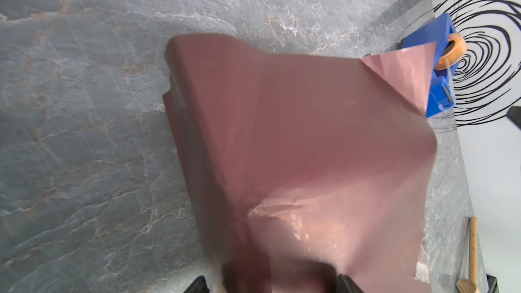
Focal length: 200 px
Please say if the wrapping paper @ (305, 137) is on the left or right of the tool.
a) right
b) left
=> a) right
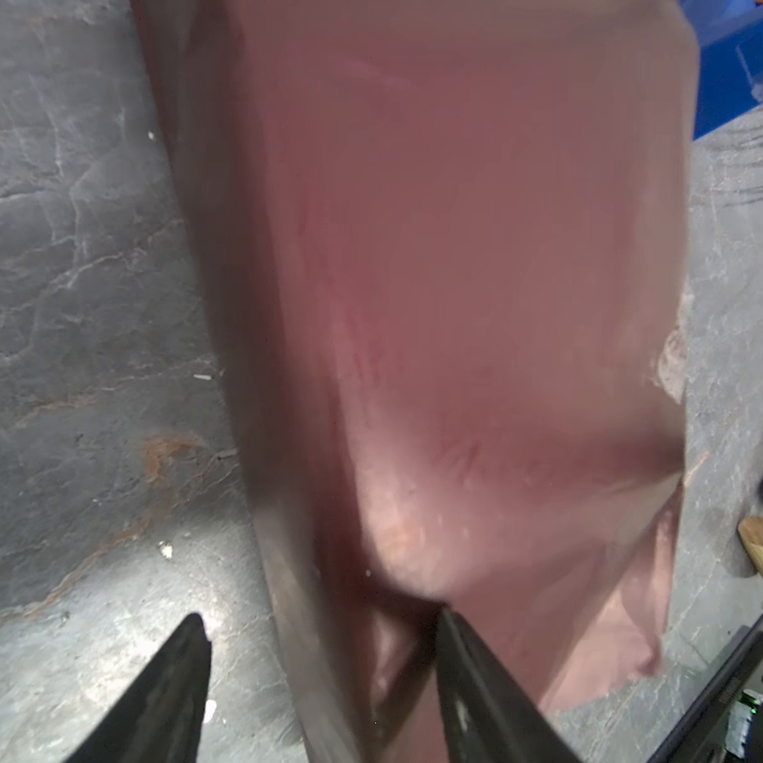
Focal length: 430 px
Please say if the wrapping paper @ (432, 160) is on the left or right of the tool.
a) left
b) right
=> b) right
